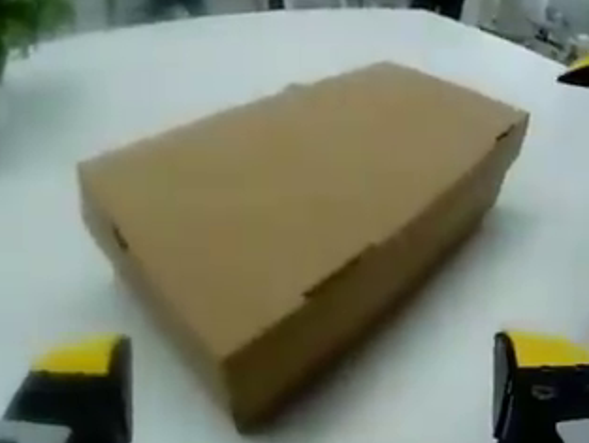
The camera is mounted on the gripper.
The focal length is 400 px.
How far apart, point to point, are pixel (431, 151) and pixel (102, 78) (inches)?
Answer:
roughly 22 in
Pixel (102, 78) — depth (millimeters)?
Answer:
roughly 572 mm
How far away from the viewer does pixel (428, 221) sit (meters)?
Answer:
roughly 0.20 m
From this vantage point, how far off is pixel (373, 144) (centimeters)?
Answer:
roughly 23 cm
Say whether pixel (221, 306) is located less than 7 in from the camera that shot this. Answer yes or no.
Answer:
yes
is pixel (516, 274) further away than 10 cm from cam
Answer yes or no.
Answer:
yes
